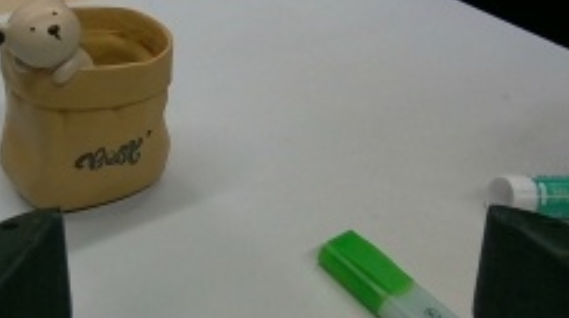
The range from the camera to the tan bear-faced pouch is 23.9 centimetres.
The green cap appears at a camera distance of 24.9 centimetres.
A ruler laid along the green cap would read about 3.7 centimetres.
